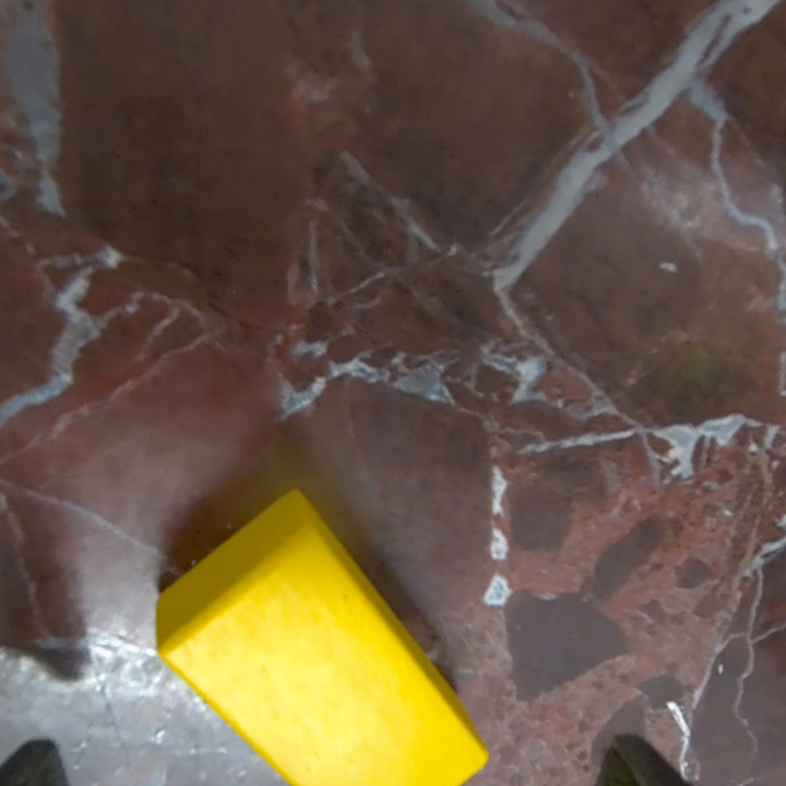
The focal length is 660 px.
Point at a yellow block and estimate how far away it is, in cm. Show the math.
Pixel: (281, 637)
Endpoints: (246, 740), (398, 620)
Size in pixels = sqrt((398 - 246)^2 + (740 - 620)^2) = 194 px
Real size: about 3.0 cm
Distance = focal length * real size / size in pixels = 660 * 3.0 / 194 = 10.2 cm
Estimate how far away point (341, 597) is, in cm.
10.0
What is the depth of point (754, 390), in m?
0.127
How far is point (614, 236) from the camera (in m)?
0.109
